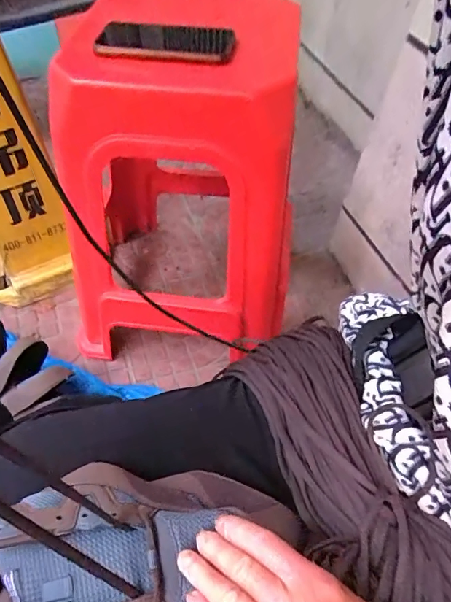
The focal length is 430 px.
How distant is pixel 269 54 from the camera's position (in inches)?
24.01

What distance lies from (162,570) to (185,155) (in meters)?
0.481

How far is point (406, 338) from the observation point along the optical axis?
0.354 m

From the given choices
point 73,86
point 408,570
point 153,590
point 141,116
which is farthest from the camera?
point 141,116

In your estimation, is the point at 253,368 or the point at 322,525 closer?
the point at 322,525

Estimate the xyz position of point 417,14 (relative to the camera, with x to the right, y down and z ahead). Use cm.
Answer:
(26.3, -38.8, 72.8)

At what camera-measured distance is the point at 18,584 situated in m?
0.218

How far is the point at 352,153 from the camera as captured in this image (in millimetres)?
1337

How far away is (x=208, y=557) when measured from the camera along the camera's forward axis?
224 mm

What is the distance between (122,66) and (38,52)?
2.388ft

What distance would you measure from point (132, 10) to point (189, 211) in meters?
0.489

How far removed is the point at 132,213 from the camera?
0.982 metres

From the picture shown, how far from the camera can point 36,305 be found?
913 mm

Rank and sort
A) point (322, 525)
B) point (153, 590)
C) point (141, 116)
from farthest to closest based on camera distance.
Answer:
point (141, 116) → point (322, 525) → point (153, 590)

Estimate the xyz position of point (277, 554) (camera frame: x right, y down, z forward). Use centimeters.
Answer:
(2.7, 13.6, 20.9)

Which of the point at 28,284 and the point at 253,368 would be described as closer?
the point at 253,368

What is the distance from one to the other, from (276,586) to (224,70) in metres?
0.528

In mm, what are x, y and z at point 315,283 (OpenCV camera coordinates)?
(187, -20, 978)

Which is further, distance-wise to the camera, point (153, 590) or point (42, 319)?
point (42, 319)

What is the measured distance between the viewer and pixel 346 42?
124.1cm

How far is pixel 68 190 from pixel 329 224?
2.074ft

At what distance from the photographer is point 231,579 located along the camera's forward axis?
0.204 m

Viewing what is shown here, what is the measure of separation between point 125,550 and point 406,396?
225mm
